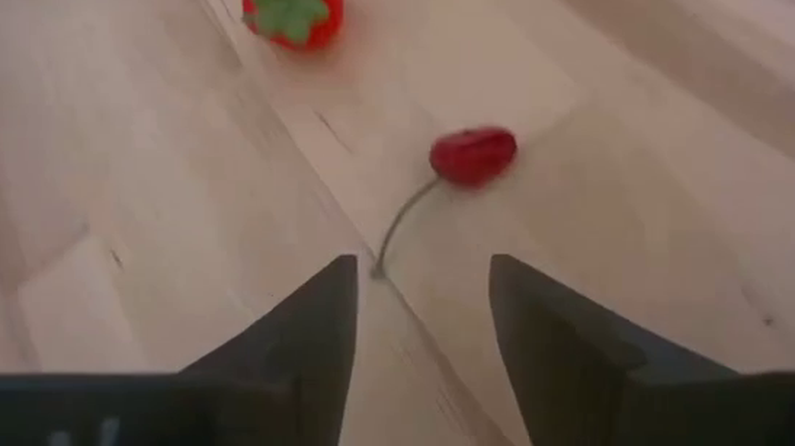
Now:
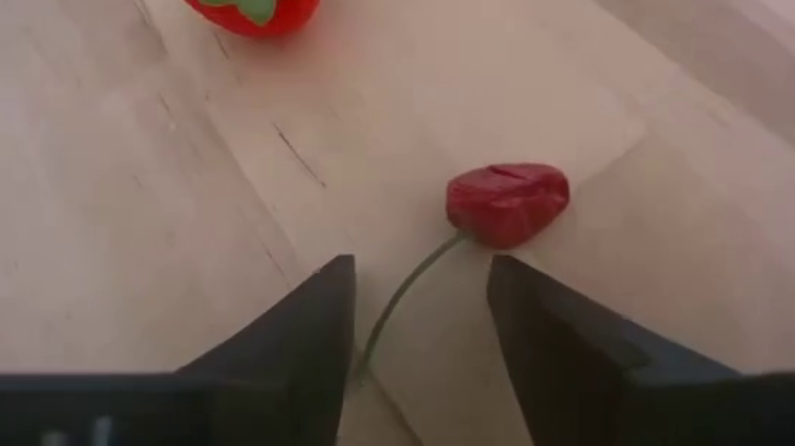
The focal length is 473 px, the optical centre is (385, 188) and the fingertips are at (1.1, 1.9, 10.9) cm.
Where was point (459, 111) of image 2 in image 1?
[446, 90]
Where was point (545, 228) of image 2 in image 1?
[501, 172]
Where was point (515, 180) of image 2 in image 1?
[474, 137]
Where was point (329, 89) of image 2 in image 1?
[355, 82]
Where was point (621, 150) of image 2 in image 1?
[565, 111]
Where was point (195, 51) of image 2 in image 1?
[261, 63]
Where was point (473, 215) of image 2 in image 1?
[446, 164]
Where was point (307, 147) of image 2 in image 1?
[340, 126]
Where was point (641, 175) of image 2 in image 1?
[579, 130]
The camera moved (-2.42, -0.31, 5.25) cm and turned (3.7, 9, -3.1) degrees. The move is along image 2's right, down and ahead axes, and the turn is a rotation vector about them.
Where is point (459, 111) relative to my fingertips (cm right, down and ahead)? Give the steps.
Match in image 1: (446, 90)
Lens distortion: small
Corrected for the turn = (446, 90) rotated by (-3.7, -9, 3.1) degrees = (375, 124)
Shift in x = 375 - 459 = -84 px
Pixels from centre = 375 - 385 = -10 px
Depth = (focal length · move right - pixels from centre · move ahead) / shift = (473 · (-2.42) - (-10) · 5.25) / (-84) = (-1144.66 - (-52.5)) / (-84) = -1092.16 / (-84) = 13.0 cm
Right of the camera = (x - centre x) · depth / focal length = (459 - 385) · 13.0 / 473 = 2.0 cm
Down from the camera = (y - centre y) · depth / focal length = (111 - 188) · 13.0 / 473 = -2.1 cm
Offset = (right, down, depth) - fingertips = (2.0, -2.1, 13.0) - (1.1, 1.9, 10.9) = (0.9, -4.0, 2.1) cm
Between the fingers? no
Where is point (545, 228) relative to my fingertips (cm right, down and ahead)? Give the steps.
Match in image 1: (501, 172)
Lens distortion: small
Corrected for the turn = (501, 172) rotated by (-3.7, -9, 3.1) degrees = (424, 207)
Shift in x = 424 - 545 = -121 px
Pixels from centre = 424 - 385 = 39 px
Depth = (focal length · move right - pixels from centre · move ahead) / shift = (473 · (-2.42) - 39 · 5.25) / (-121) = (-1144.66 - 204.75) / (-121) = -1349.41 / (-121) = 11.2 cm
Right of the camera = (x - centre x) · depth / focal length = (545 - 385) · 11.2 / 473 = 3.8 cm
Down from the camera = (y - centre y) · depth / focal length = (228 - 188) · 11.2 / 473 = 0.9 cm
Offset = (right, down, depth) - fingertips = (3.8, 0.9, 11.2) - (1.1, 1.9, 10.9) = (2.7, -1.0, 0.3) cm
Between the fingers? maybe
